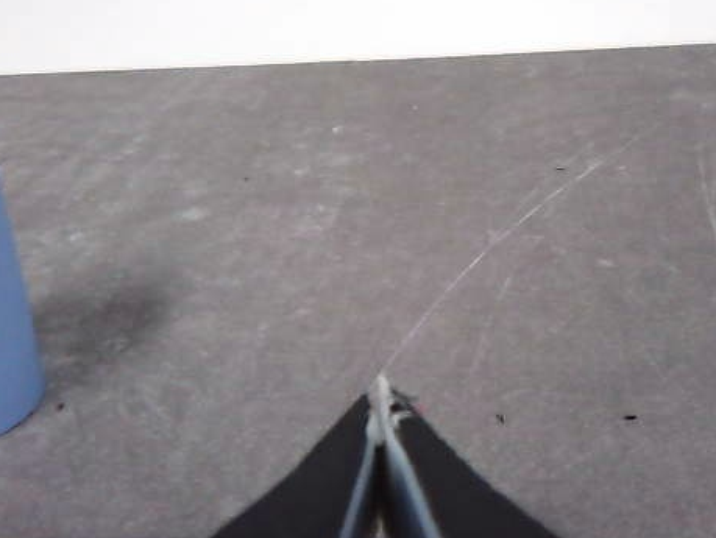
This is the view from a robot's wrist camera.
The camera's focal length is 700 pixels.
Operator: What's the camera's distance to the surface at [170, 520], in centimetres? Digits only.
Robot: 26.4
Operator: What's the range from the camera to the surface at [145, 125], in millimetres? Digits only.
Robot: 624
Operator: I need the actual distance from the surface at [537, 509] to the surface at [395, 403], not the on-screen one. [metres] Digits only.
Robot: 0.158
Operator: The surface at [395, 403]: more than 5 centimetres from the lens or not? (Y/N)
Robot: Y
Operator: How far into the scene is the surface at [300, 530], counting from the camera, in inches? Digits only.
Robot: 3.2
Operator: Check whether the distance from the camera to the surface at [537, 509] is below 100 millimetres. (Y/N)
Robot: N
